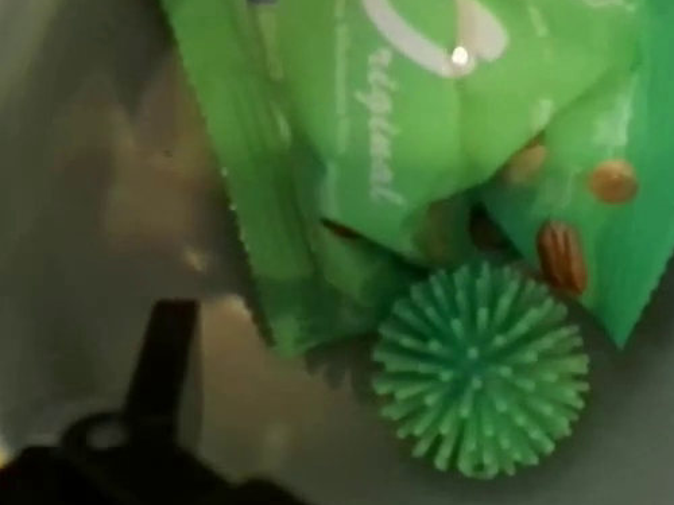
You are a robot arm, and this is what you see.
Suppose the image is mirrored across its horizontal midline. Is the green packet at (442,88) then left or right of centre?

right

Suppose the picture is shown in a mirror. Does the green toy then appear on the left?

yes

